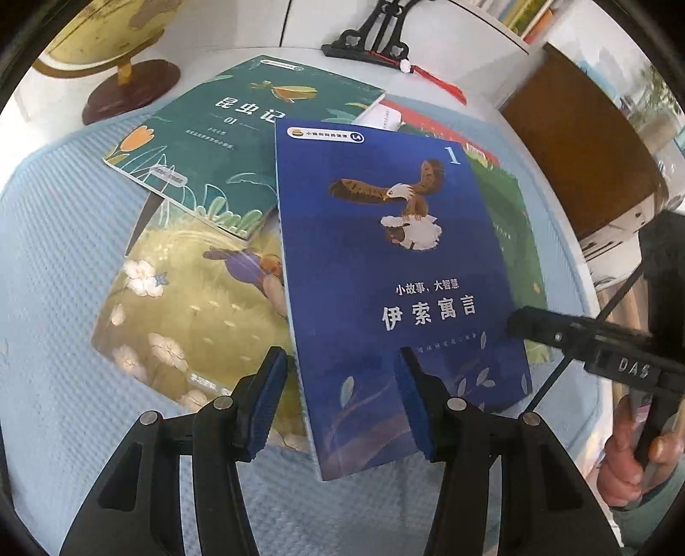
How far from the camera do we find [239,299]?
128 mm

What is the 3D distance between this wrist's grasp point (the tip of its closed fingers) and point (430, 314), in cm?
6.0

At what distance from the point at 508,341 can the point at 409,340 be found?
8.8 centimetres

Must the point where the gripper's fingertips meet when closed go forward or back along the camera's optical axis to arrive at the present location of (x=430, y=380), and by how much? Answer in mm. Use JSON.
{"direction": "back", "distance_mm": 41}

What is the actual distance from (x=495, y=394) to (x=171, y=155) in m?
0.284

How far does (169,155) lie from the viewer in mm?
144

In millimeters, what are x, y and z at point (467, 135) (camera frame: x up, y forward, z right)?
(193, 272, 165)

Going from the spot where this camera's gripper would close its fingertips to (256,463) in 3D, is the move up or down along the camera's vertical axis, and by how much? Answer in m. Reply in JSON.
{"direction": "down", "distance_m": 0.058}

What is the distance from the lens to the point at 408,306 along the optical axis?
0.148 m

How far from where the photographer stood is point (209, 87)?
17.5 cm

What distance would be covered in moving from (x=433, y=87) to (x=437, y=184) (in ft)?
1.000

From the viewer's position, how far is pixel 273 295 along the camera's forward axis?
133mm

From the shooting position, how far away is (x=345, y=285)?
0.141m

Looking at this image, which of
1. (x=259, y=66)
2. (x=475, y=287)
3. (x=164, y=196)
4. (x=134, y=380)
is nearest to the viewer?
(x=134, y=380)

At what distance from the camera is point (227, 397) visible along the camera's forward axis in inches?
3.06

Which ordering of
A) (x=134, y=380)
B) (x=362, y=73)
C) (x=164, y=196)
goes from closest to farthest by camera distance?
(x=134, y=380), (x=164, y=196), (x=362, y=73)

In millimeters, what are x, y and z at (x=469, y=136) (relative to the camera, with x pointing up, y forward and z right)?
(193, 273, 169)

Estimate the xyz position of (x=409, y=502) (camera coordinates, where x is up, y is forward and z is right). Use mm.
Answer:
(-137, 119, 44)

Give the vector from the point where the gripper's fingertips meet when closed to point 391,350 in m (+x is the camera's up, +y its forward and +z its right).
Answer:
(0.000, 0.007, 0.028)

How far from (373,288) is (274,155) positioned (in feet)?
0.364

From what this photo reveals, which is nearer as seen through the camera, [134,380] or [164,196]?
[134,380]

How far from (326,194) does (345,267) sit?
4.8 centimetres

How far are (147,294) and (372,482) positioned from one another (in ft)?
0.542

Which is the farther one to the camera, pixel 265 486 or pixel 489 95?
pixel 489 95

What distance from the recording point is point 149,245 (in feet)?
0.412

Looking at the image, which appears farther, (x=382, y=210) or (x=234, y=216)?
(x=382, y=210)

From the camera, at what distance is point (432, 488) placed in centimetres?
12.5
